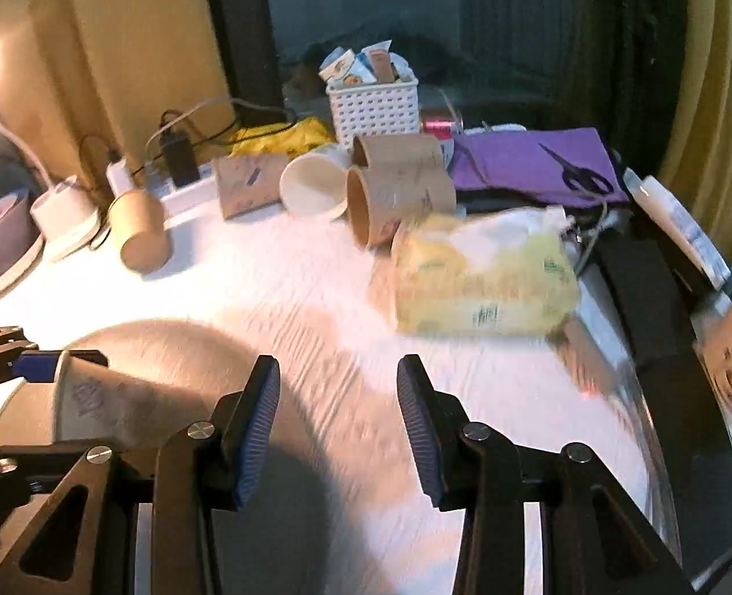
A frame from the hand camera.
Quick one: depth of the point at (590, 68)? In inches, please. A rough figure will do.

24

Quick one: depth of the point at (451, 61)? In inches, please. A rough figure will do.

21

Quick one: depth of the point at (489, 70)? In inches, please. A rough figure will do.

23

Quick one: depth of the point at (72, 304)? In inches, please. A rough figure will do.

11

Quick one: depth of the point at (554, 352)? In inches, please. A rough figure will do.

9

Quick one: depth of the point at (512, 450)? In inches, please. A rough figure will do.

3

